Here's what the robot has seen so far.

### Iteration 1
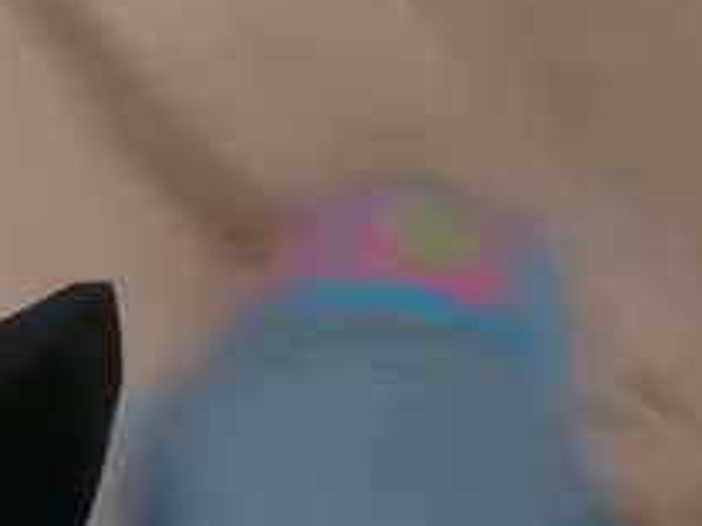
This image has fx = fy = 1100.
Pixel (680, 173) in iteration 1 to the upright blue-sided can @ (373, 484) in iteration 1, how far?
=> approx 7.6 cm

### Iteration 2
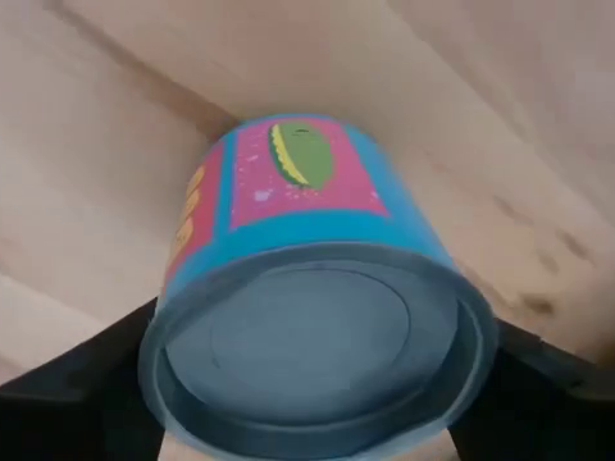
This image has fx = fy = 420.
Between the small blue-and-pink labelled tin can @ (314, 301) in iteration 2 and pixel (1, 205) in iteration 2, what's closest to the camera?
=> The small blue-and-pink labelled tin can @ (314, 301) in iteration 2, by the look of it.
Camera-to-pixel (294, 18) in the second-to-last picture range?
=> I'd say 18.2 cm.
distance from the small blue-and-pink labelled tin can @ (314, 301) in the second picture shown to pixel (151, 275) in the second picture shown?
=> Roughly 8.3 cm in a straight line.
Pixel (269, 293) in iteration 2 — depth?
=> I'd say 7.5 cm.
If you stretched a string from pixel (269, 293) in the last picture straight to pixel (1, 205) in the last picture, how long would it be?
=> Just about 10.1 cm.
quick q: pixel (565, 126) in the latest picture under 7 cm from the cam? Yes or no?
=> no
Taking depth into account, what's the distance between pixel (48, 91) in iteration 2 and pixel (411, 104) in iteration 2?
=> Close to 9.8 cm.
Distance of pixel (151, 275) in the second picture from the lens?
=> About 14.0 cm from the camera.
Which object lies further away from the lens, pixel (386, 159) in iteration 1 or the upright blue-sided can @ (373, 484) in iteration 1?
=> Looks like pixel (386, 159) in iteration 1.
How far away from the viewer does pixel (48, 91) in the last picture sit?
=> Looks like 10.4 cm.
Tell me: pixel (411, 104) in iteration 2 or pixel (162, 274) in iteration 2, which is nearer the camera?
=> Pixel (411, 104) in iteration 2 sits closer.
